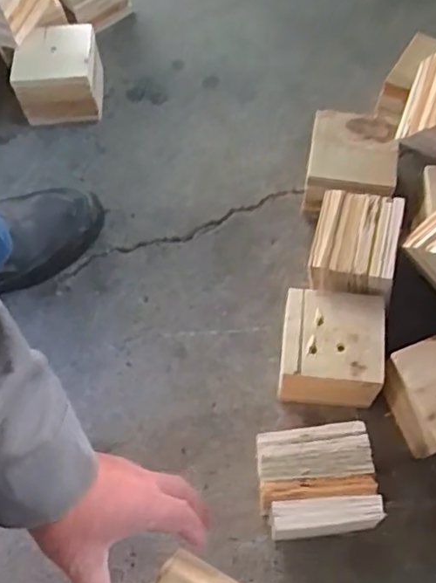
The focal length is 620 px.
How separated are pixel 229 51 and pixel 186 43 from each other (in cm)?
6.5

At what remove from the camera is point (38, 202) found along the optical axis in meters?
0.711

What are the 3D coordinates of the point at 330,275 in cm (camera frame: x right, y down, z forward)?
(11.3, -1.6, 62.3)

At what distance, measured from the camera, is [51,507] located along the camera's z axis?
417mm

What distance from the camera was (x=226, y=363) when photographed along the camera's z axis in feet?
2.183

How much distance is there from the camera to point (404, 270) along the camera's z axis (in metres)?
0.796

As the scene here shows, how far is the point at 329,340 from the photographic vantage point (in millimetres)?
592

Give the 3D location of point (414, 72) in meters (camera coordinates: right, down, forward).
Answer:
(0.237, -0.263, 0.750)

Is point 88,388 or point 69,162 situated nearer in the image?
point 88,388

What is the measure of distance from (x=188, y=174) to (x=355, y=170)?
8.53 inches

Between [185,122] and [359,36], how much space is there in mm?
406

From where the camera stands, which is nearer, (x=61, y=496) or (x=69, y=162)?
(x=61, y=496)

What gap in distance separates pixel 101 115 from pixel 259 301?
349 millimetres

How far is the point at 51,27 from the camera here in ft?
2.599

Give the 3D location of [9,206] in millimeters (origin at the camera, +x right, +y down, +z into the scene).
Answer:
(-230, -94, 699)

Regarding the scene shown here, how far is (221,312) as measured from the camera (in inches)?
27.29

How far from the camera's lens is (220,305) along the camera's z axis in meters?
0.697

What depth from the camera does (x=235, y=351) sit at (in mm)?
671

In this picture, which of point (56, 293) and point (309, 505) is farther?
point (56, 293)

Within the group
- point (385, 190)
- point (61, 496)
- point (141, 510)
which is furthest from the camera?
point (385, 190)

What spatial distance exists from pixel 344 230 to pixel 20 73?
449mm

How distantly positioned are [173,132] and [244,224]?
0.583 feet

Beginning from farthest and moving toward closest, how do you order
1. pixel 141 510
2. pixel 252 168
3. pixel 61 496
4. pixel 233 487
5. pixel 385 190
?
pixel 252 168
pixel 385 190
pixel 233 487
pixel 141 510
pixel 61 496
